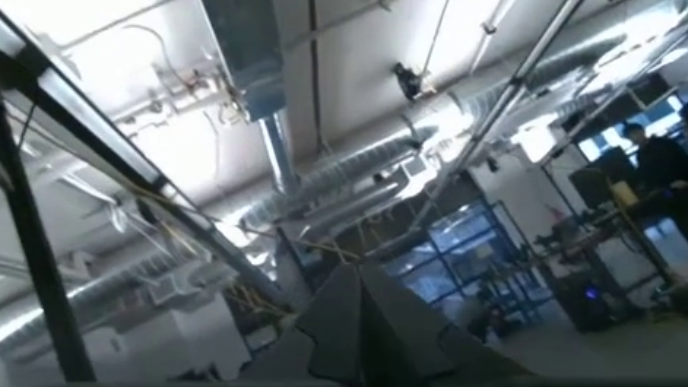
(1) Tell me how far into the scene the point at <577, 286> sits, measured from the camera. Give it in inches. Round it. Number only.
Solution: 177
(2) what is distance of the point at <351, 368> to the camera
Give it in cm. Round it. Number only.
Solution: 6
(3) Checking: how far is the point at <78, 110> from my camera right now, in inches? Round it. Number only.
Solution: 59
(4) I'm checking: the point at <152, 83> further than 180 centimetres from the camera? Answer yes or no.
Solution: Yes
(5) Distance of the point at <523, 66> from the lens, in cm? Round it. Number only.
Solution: 413
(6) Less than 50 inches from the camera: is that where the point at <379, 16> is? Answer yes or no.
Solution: No
